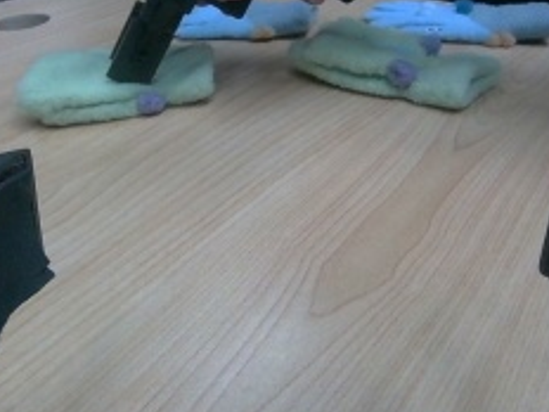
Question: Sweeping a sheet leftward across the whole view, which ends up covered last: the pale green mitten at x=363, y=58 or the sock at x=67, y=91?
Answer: the sock

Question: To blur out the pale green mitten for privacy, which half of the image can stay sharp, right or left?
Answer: left

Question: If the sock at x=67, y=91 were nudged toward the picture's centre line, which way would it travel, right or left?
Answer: right

